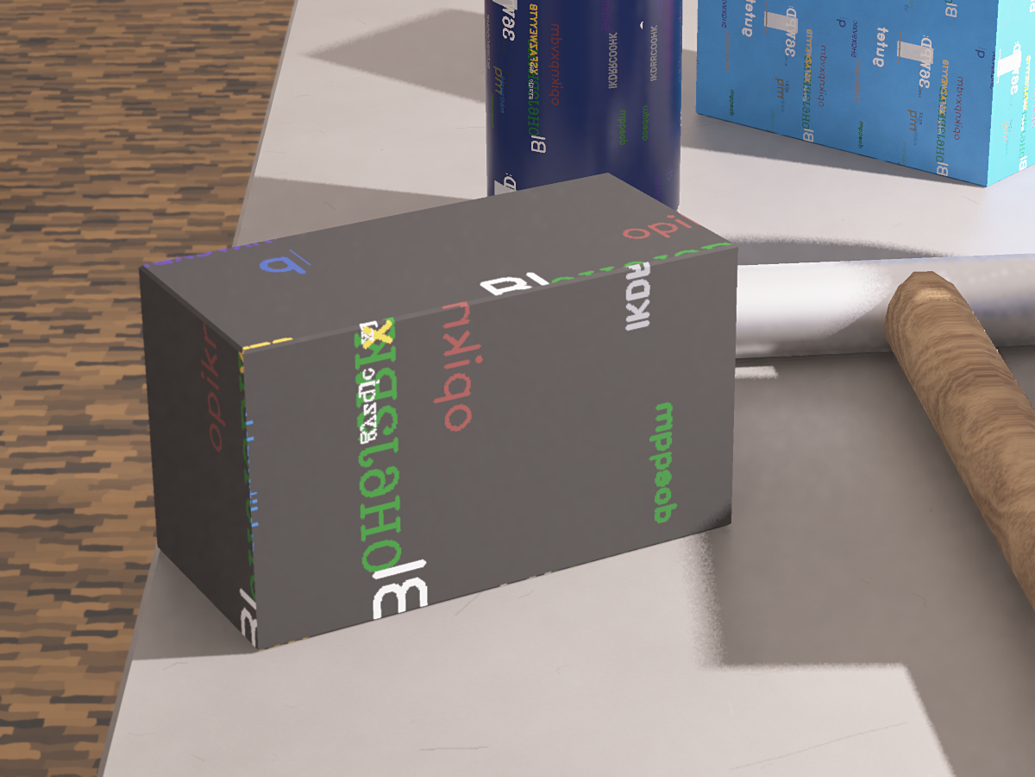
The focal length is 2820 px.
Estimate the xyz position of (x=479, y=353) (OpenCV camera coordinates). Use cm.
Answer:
(-0.9, -0.8, 65.8)

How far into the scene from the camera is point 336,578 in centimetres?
66.0

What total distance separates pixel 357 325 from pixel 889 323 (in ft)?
0.691

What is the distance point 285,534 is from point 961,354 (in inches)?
8.00

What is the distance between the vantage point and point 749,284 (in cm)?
79.9

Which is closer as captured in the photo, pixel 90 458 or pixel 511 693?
pixel 511 693

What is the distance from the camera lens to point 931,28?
0.936 meters

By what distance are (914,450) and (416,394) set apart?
166mm

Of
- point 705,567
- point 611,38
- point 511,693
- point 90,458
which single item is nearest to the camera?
point 511,693

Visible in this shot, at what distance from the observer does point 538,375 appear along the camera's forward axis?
0.668m

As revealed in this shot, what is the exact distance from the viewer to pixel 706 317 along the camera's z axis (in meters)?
0.687

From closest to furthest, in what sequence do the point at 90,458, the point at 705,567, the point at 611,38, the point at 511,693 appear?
the point at 511,693 → the point at 705,567 → the point at 611,38 → the point at 90,458

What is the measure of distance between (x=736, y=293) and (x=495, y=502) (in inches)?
3.09

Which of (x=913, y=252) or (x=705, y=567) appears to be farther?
(x=913, y=252)

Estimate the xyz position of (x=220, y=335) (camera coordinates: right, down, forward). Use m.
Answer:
(-0.067, -0.012, 0.636)

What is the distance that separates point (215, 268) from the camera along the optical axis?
0.672 meters

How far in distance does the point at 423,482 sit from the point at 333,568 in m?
0.029

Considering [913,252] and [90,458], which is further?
[90,458]

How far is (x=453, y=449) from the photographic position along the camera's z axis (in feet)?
2.177

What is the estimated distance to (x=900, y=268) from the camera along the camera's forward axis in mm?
805

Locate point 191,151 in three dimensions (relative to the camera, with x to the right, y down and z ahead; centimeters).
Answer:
(-34.6, -25.1, 299.3)

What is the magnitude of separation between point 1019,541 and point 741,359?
0.162 metres

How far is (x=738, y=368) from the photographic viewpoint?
0.806 metres
